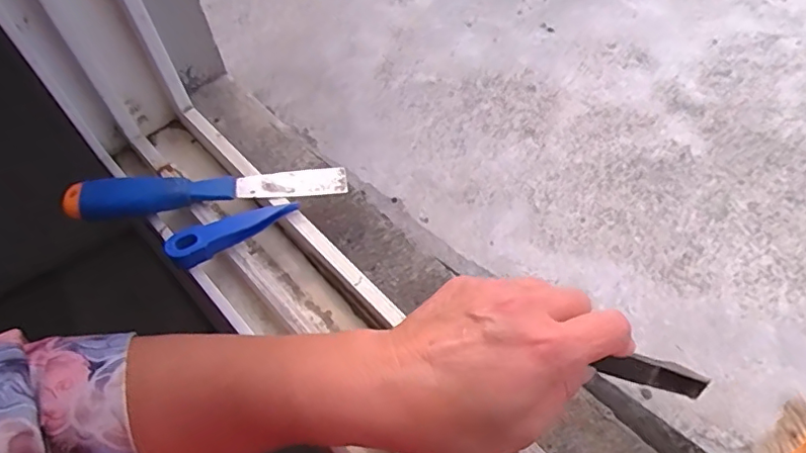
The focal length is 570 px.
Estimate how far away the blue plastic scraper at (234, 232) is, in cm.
37.0
